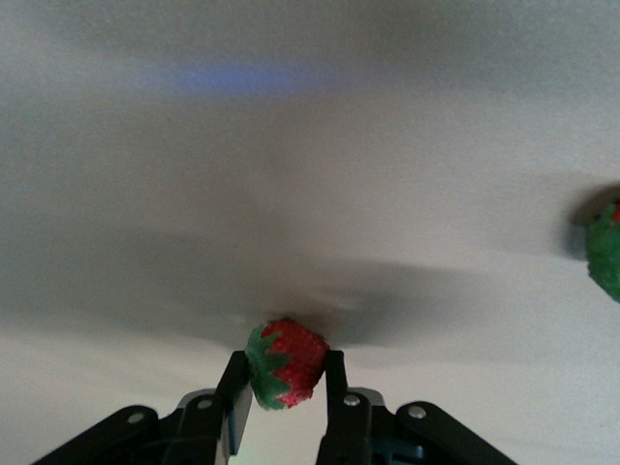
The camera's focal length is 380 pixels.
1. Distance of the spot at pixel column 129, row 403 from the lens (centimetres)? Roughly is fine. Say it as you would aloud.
Twenty-two centimetres
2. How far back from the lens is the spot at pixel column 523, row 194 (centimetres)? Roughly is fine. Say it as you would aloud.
Eleven centimetres
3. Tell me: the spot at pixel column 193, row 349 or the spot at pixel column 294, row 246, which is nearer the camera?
The spot at pixel column 294, row 246
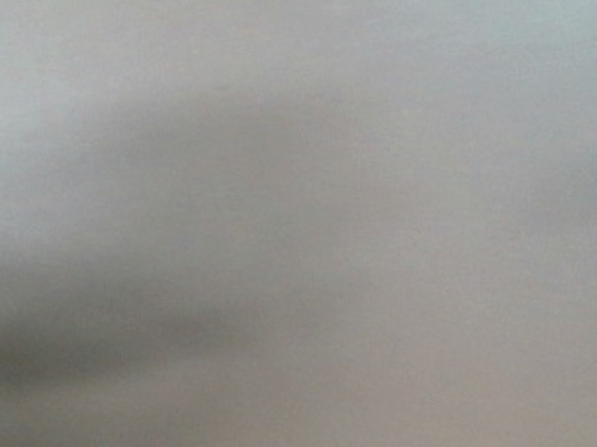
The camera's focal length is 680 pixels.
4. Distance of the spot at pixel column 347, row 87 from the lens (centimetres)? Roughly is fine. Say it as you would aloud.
Thirty-eight centimetres
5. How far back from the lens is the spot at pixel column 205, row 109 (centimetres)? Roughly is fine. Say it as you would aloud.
Thirty-nine centimetres
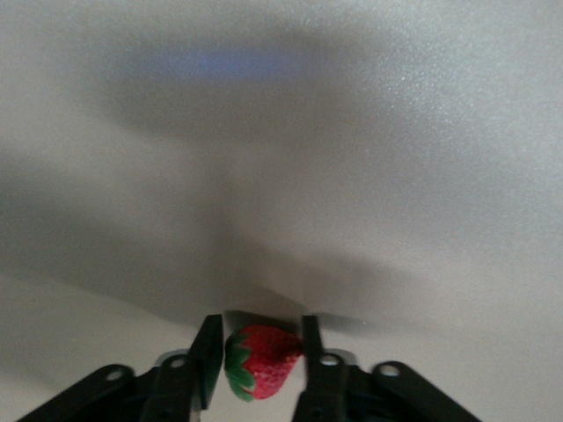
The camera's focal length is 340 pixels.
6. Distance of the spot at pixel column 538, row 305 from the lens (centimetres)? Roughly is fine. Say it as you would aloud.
Fourteen centimetres
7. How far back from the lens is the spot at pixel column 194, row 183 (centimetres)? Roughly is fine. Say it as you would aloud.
Thirteen centimetres
